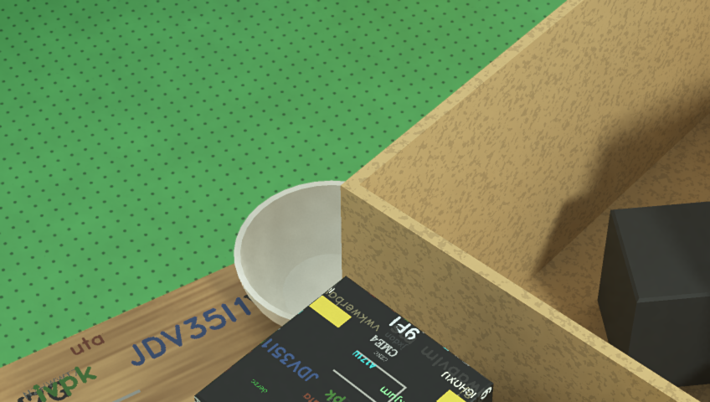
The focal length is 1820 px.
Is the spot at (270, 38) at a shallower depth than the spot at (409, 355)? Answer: Nope.
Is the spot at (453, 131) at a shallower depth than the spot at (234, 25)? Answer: Yep.
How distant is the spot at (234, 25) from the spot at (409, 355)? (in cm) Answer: 153.3
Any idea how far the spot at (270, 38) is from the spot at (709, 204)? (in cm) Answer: 130.6
